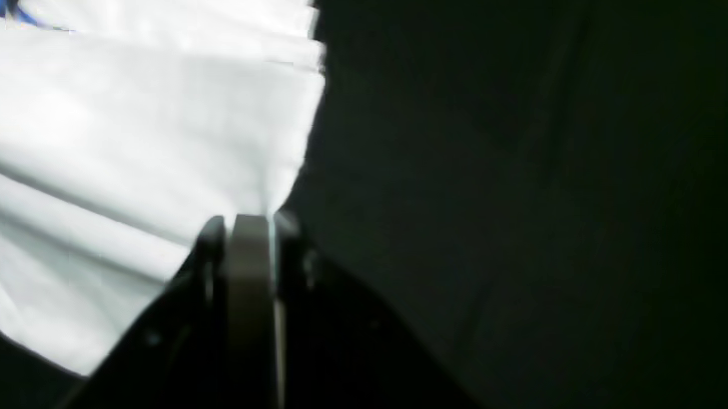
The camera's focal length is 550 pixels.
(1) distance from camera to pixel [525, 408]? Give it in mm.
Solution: It's 330 mm away.
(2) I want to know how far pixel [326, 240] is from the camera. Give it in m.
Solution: 0.318 m or so.
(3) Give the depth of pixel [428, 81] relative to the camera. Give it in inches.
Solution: That's 15.6 in.
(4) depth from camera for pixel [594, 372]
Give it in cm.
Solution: Looks like 35.9 cm.
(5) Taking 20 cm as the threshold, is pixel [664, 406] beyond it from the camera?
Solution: yes
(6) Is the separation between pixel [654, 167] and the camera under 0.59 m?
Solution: yes
